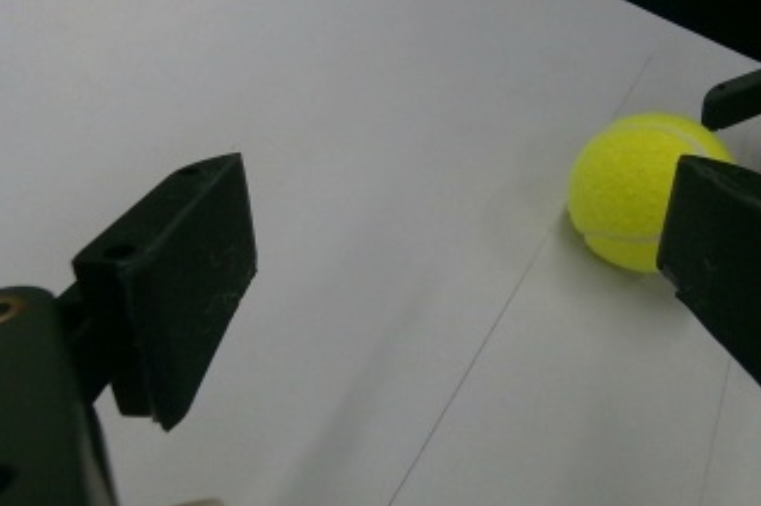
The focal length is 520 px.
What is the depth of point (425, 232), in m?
0.23
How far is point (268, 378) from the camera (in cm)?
17.7
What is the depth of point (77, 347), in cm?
6.5
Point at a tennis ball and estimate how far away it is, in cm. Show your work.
Location: (626, 163)
Opposite edges: (592, 247), (682, 118)
Size in pixels = sqrt((682 - 592)**2 + (247 - 118)**2) = 157 px
Physical size ~ 6.2 cm
Depth = focal length * physical size / size in pixels = 520 * 6.2 / 157 = 20.5 cm
